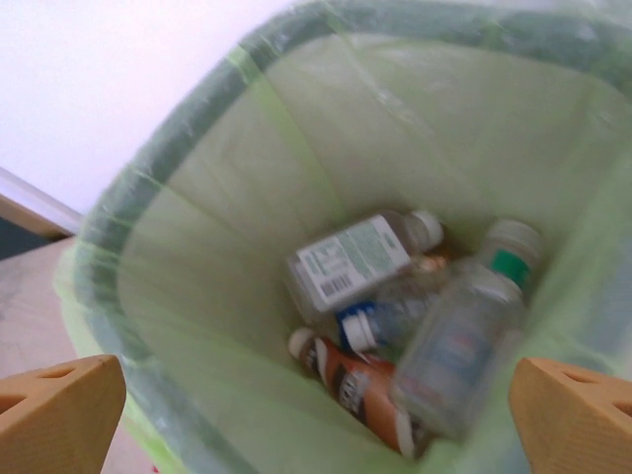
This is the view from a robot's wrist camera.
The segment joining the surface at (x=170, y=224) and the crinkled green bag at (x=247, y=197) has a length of 6.8 cm.
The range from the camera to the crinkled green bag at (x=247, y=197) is 30.5 cm.
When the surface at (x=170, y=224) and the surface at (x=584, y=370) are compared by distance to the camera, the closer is the surface at (x=584, y=370).
